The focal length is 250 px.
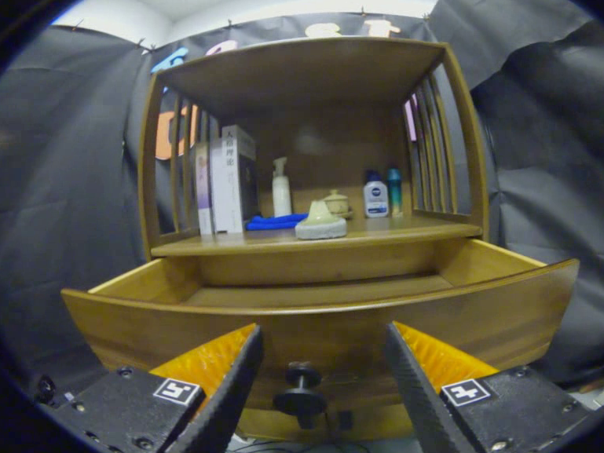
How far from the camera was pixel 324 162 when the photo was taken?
657 mm

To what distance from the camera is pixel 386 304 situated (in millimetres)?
137

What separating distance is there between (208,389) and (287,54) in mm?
501

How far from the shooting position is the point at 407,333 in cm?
12.1

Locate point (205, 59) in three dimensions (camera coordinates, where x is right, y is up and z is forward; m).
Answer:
(-0.182, 0.334, 0.321)

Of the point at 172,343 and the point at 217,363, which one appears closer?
the point at 217,363

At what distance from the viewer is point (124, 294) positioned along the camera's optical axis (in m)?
0.240

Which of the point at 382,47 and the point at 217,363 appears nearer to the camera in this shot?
the point at 217,363

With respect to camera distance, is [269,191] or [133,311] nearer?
[133,311]

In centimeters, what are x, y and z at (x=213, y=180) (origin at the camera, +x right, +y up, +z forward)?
(-20.0, 11.7, 53.3)

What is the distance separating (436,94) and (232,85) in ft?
1.384

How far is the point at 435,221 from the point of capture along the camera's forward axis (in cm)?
43.1

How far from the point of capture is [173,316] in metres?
0.150

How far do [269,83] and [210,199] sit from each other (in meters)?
0.320

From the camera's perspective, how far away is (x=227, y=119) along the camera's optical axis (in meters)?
0.636

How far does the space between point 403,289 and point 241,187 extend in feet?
1.340

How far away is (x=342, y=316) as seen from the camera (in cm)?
13.9

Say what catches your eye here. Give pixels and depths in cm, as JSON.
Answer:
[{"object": "top board", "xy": [307, 67], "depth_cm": 40.1}, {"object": "blue cloth", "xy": [274, 221], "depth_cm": 55.0}, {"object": "countertop", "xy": [417, 231], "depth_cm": 33.7}, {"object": "pale round lidded dish", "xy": [337, 206], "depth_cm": 58.7}, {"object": "white pump bottle", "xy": [281, 188], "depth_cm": 63.5}, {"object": "white lotion bottle", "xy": [375, 196], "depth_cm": 60.1}]
